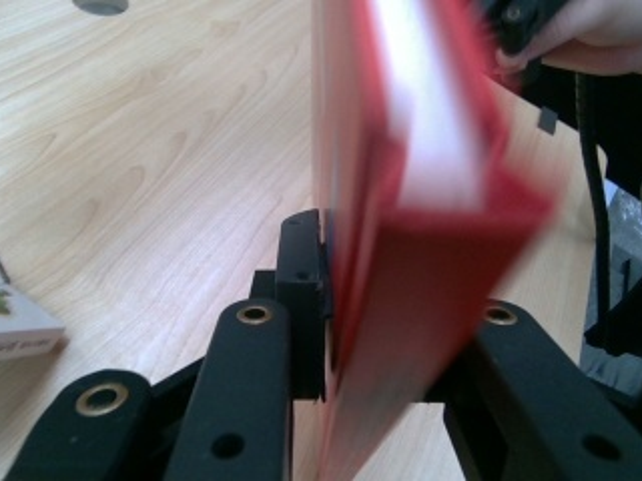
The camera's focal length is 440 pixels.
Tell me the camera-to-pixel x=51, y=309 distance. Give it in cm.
about 24.0 centimetres
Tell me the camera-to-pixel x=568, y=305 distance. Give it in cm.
about 36.9 centimetres
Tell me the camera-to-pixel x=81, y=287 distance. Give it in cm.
about 25.2 centimetres
